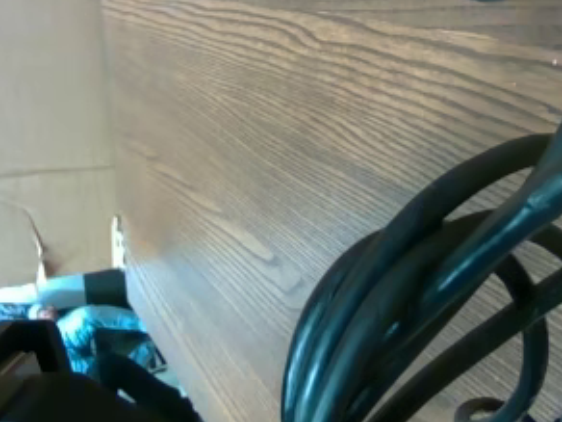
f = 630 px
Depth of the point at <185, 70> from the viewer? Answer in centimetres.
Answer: Approx. 53.8 centimetres.
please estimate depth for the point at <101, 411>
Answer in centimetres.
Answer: Approx. 12.3 centimetres.
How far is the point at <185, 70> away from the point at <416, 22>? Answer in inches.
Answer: Approx. 11.9 inches.
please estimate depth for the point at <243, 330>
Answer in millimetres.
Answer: Approx. 513 millimetres.
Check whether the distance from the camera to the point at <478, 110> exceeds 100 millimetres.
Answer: Yes.
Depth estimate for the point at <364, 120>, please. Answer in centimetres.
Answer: Approx. 31.7 centimetres.
